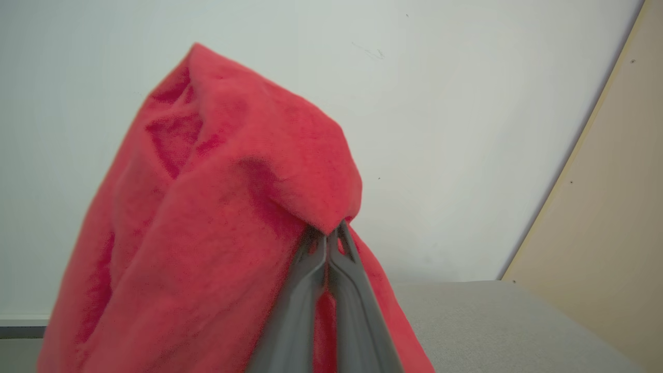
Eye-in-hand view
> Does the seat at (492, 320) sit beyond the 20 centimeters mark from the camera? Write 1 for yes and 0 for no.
1
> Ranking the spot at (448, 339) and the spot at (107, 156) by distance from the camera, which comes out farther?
spot at (107, 156)
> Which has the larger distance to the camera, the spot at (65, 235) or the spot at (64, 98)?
spot at (65, 235)
